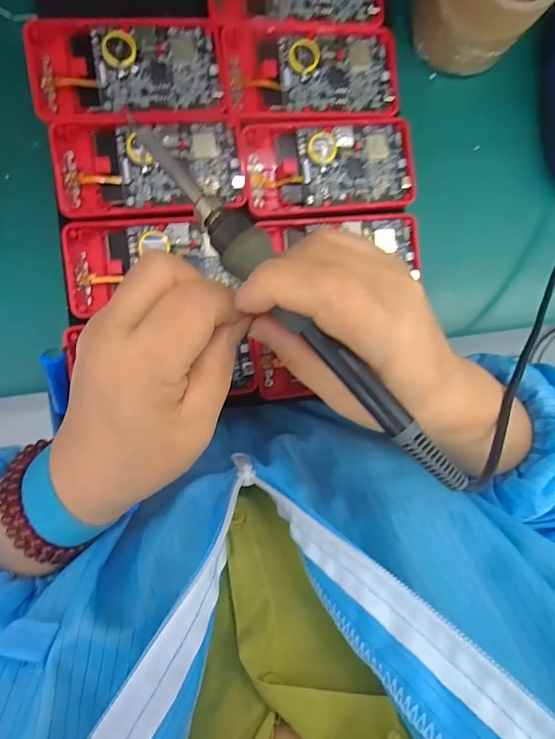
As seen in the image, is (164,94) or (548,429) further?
(164,94)

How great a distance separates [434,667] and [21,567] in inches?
7.18

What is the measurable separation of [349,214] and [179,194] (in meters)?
0.12

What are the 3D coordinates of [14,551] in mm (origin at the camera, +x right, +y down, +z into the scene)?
(-122, 84, 190)

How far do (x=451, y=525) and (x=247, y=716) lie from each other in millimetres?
122

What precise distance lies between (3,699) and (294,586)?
123 millimetres

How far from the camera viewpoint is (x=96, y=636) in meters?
0.17

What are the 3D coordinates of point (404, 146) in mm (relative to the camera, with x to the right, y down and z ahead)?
(94, -165, 303)

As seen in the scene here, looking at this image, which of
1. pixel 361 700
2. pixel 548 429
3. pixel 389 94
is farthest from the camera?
pixel 389 94

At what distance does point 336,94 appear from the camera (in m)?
0.29

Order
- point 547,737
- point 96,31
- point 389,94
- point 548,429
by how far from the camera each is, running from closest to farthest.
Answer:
point 547,737 → point 548,429 → point 96,31 → point 389,94

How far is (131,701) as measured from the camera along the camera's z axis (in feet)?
0.43

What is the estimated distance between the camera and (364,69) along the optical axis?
29.7 centimetres

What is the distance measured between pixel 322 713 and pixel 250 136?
1.051 feet

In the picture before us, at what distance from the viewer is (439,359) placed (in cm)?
19.2

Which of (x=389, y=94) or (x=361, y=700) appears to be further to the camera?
(x=389, y=94)

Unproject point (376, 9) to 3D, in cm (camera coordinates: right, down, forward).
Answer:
(7.1, -25.9, 29.5)

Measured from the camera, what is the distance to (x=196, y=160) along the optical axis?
11.18 inches

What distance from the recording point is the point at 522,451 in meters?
0.24

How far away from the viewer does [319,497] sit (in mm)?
239

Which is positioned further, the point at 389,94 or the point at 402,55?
the point at 402,55

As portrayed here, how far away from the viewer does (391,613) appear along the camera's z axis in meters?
0.16

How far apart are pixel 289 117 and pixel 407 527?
275 millimetres
